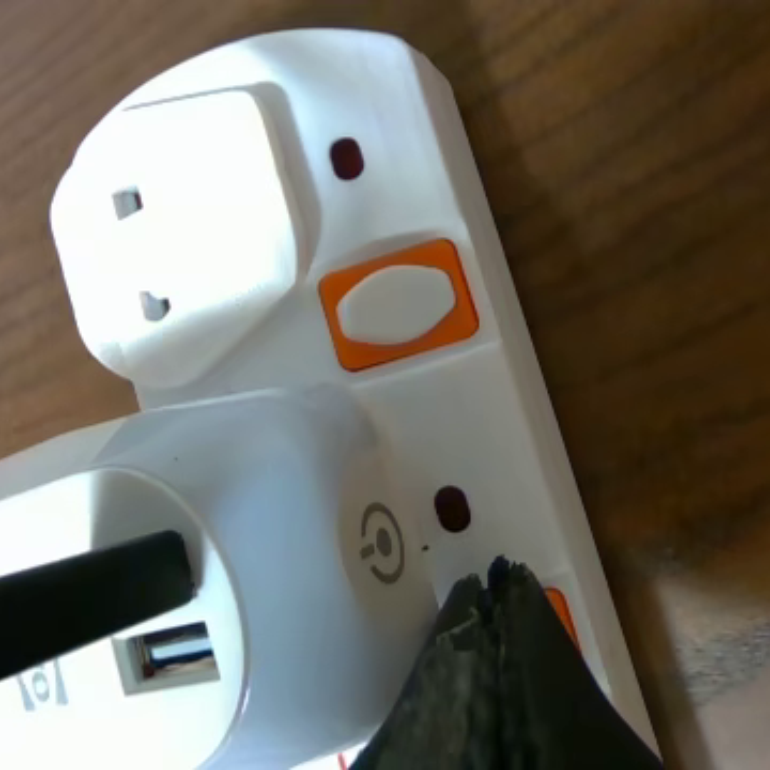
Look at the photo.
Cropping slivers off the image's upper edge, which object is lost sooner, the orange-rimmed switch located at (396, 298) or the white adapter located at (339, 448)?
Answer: The orange-rimmed switch.
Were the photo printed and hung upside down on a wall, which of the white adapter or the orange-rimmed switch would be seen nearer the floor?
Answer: The orange-rimmed switch.
